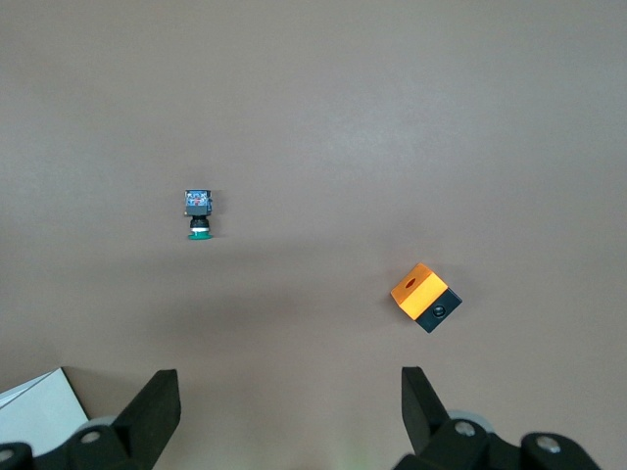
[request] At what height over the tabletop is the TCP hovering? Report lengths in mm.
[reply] about 463 mm
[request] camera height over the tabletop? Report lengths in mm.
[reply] about 616 mm
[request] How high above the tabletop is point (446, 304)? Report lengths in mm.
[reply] about 73 mm
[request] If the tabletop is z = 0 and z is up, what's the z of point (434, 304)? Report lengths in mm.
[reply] about 73 mm
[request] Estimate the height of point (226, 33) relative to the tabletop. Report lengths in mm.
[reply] about 0 mm
